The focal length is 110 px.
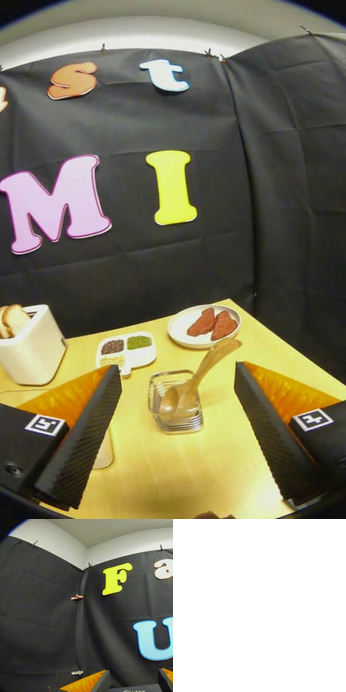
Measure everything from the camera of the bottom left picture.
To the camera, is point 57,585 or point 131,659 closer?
point 131,659

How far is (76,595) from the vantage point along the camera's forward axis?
108.4 centimetres

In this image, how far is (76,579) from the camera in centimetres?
117.9

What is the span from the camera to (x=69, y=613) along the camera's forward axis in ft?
3.195

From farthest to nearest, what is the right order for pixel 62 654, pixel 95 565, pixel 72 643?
pixel 95 565, pixel 72 643, pixel 62 654

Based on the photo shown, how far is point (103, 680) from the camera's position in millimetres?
104

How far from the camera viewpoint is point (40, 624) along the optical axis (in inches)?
29.35

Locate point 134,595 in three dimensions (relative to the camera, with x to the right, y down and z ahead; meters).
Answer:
(0.347, -0.092, 0.759)

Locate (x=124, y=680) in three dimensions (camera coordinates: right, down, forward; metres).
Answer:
(0.197, 0.577, 0.550)

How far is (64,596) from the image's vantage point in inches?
39.10

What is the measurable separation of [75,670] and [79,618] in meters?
0.512

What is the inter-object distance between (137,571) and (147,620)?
0.495 m

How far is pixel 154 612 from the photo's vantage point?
60.8 centimetres

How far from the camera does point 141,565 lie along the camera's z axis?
2.690ft

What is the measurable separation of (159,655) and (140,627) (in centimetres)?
25.1

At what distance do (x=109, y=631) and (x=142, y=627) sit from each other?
24.7 centimetres

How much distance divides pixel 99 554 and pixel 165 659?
5.147 ft

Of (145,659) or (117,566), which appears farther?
(117,566)

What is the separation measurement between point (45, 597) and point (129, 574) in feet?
2.393

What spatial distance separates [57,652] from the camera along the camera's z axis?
2.448 feet

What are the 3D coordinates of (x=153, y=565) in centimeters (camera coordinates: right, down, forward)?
(50.6, -40.1, 73.9)

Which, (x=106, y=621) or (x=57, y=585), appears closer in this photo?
(x=106, y=621)

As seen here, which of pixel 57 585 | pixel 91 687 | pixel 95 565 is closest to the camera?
pixel 91 687
